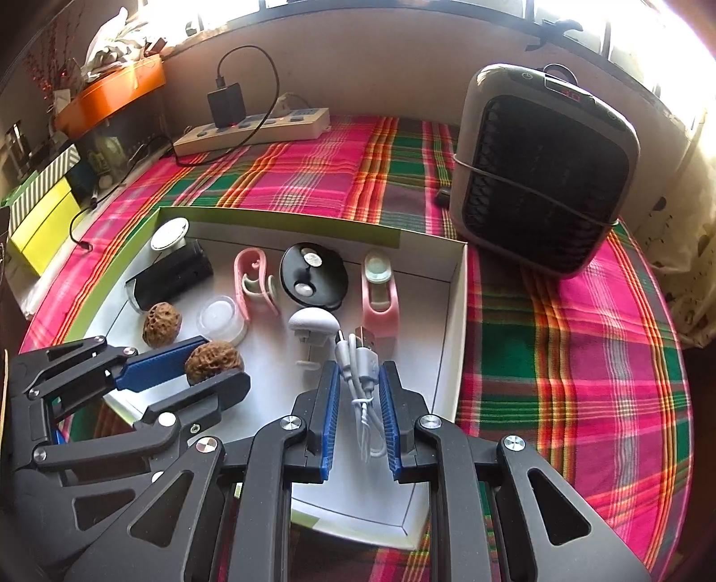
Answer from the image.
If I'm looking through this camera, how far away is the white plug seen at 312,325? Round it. 13 cm.
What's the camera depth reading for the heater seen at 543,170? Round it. 11 cm.
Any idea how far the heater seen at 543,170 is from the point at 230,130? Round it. 39 cm.
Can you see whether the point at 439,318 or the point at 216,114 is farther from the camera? The point at 216,114.
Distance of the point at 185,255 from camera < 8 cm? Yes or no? No.
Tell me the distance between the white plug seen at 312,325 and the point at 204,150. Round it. 38 cm.
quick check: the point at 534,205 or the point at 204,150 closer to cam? The point at 534,205.
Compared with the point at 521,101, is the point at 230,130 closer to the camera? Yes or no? No.
